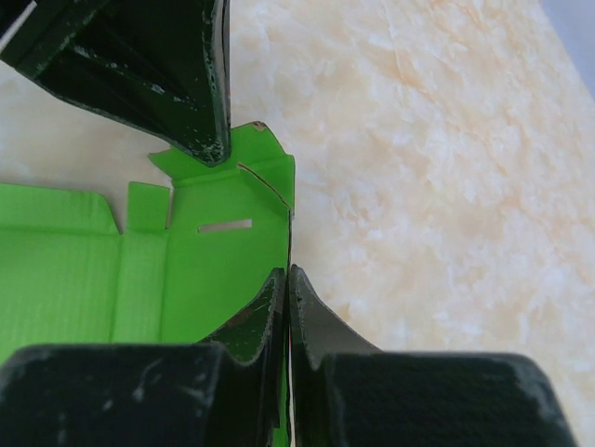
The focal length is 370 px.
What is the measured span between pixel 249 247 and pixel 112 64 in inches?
3.57

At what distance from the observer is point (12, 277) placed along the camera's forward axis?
173 millimetres

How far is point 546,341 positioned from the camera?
0.326 m

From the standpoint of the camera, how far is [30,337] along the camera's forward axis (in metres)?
0.172

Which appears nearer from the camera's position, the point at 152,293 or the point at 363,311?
the point at 152,293

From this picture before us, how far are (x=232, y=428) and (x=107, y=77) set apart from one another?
13.1cm

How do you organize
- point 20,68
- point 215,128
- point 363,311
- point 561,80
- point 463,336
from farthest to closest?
point 561,80 → point 463,336 → point 363,311 → point 215,128 → point 20,68

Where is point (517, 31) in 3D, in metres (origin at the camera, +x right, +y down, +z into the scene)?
(0.234, -0.208, 0.383)

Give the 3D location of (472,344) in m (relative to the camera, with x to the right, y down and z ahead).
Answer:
(0.140, 0.094, 0.289)

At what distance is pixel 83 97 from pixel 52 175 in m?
0.081

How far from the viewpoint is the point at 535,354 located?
317mm

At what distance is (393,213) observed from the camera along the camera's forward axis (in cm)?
27.6

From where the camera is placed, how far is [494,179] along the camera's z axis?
0.330 meters

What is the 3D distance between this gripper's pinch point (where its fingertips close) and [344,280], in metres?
0.108

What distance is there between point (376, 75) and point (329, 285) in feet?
0.562

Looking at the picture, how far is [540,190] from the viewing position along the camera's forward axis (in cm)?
35.7

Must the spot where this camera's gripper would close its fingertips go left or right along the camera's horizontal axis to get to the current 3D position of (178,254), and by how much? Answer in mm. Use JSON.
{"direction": "left", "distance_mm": 61}

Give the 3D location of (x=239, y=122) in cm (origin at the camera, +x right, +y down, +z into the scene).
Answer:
(-3.7, -6.7, 23.5)

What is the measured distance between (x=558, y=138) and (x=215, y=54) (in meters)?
0.407

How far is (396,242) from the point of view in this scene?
0.273m

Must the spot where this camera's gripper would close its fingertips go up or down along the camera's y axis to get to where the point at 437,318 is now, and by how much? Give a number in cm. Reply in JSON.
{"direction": "down", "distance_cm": 5.0}

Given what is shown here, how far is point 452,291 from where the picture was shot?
288 mm

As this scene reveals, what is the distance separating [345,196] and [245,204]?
0.335ft

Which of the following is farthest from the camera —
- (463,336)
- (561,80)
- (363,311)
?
(561,80)

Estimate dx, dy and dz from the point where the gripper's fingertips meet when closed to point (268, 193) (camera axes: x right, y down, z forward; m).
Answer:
(-0.010, -0.036, 0.021)

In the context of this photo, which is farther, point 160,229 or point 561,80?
point 561,80

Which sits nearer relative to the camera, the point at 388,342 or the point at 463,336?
the point at 388,342
